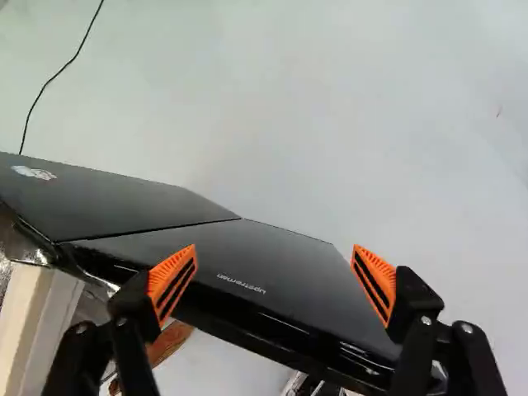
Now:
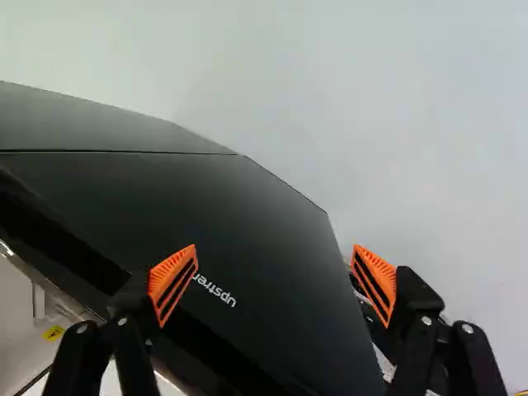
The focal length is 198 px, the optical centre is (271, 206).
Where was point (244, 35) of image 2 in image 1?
[251, 129]
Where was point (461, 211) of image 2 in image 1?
[439, 274]
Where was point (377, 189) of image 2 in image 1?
hidden
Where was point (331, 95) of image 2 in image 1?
[318, 174]
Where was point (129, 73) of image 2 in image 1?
[155, 149]
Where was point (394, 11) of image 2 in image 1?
[363, 118]
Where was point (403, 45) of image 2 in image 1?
[371, 141]
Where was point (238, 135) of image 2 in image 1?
[241, 201]
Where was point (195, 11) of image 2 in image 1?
[215, 110]
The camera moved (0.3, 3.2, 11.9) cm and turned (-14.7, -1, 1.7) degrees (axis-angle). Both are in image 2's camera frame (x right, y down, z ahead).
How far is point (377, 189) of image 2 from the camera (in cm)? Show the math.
Match in image 1: hidden, so can't triangulate
Estimated depth: about 83.0 cm
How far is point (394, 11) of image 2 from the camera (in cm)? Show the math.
Match in image 1: (363, 118)
Lens distortion: too large to triangulate
Estimated depth: about 68.2 cm
